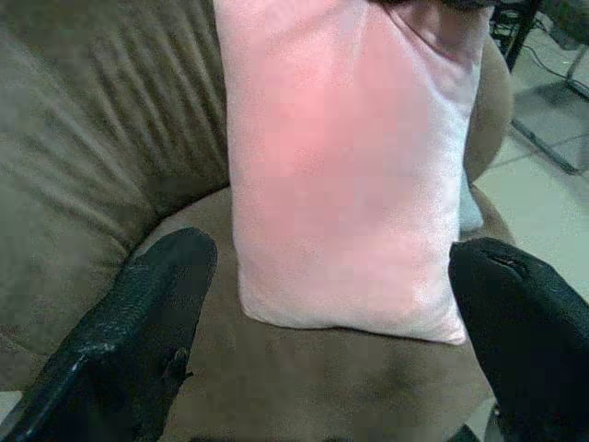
Judging by depth only, is the spot at <249, 106> nearer to the viewer than the spot at <189, 74>? Return JSON. Answer: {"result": true}
Tell me how far into the scene the spot at <434, 248> sits, measured from the camera. Report lengths in inches. Return JSON. Answer: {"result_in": 15}
Give me the depth of the spot at <300, 423>. Report lengths in inches. Return JSON. Answer: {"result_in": 17}
When you look at this photo, can you tell me which of the two, the spot at <141, 154> or the spot at <16, 21>, is positioned farther away from the camera that took it? Return JSON. Answer: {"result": "spot at <141, 154>"}
What distance separates the spot at <115, 169> from the camera? Report lengths in inches. Return JSON. Answer: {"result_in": 21}
